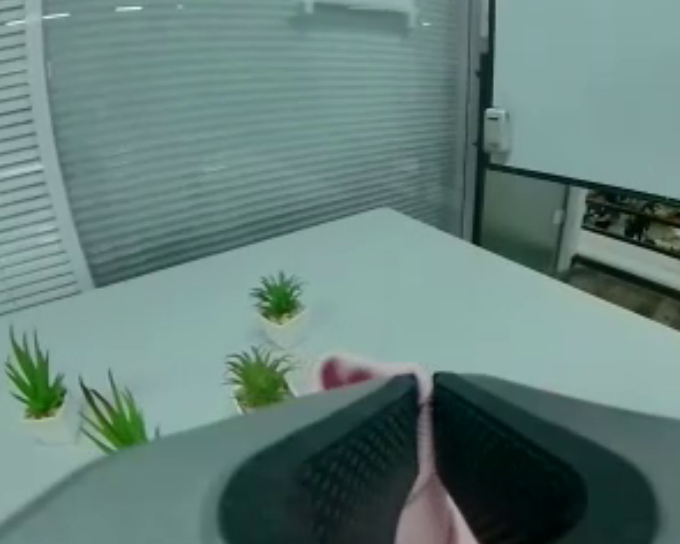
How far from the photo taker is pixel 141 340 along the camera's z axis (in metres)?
0.489

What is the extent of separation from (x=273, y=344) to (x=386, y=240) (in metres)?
0.332

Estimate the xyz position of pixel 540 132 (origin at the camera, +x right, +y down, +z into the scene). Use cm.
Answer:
(49.5, -34.2, 72.4)

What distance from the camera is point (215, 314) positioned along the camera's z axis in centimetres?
53.1

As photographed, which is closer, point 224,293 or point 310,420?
point 310,420

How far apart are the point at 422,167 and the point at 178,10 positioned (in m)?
0.760

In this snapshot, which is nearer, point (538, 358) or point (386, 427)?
point (386, 427)

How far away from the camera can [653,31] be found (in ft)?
1.359

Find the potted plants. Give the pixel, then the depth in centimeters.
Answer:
(280, 298), 44.0 centimeters

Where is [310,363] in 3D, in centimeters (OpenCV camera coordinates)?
(-3.7, 11.0, 42.8)

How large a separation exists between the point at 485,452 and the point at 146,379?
0.443 m

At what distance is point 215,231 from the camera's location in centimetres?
77.7

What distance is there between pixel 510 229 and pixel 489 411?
1.722 m

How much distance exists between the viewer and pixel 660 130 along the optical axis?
0.493m

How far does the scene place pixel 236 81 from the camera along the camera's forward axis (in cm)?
66.0

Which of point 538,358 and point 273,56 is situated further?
point 273,56

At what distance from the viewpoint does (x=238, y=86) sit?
667 millimetres

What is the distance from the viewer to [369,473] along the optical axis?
0.299ft
